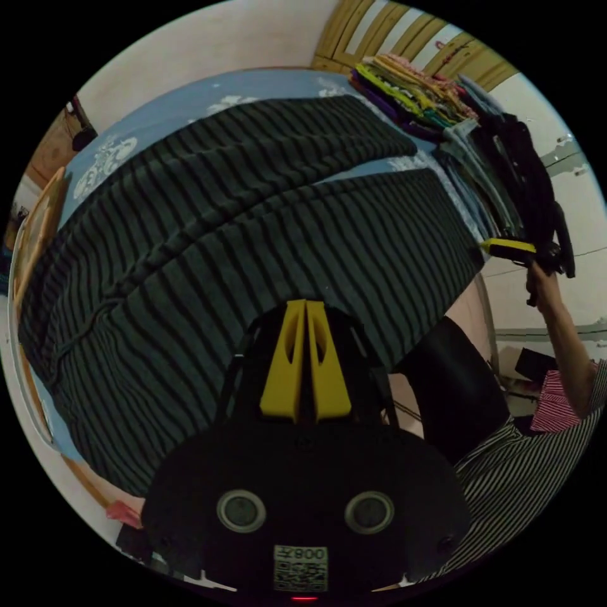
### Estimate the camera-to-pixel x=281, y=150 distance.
0.212m.

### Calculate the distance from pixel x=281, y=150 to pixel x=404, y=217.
0.224m.

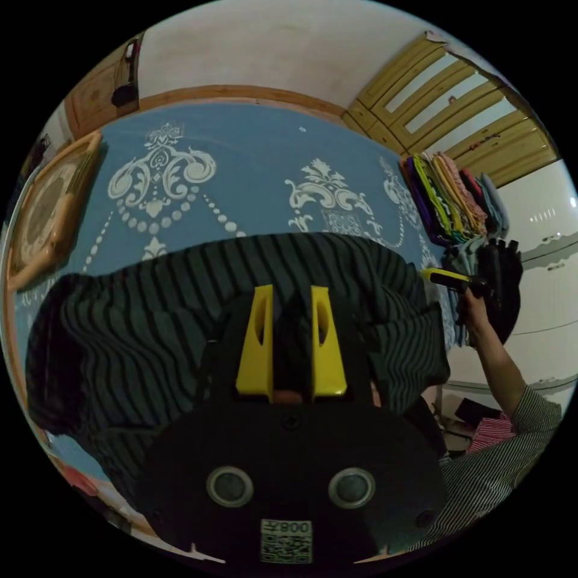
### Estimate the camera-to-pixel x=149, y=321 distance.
0.196m.

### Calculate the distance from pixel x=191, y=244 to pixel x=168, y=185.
0.149m.

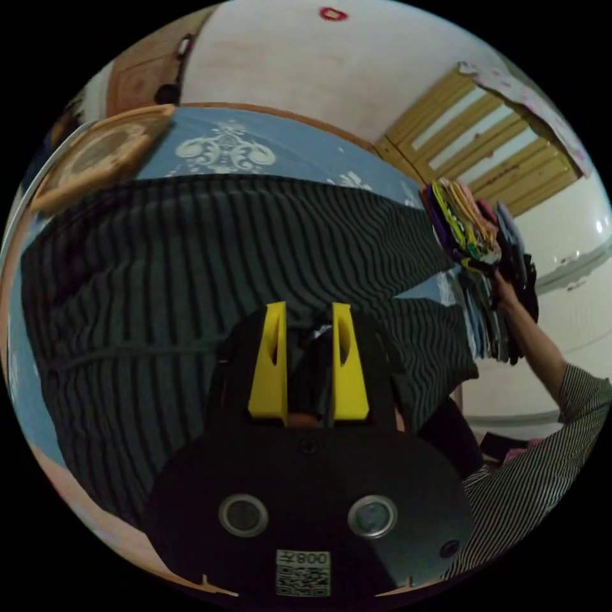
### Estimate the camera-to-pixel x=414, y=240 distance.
0.530m.

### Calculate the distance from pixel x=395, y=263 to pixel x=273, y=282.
0.335m.

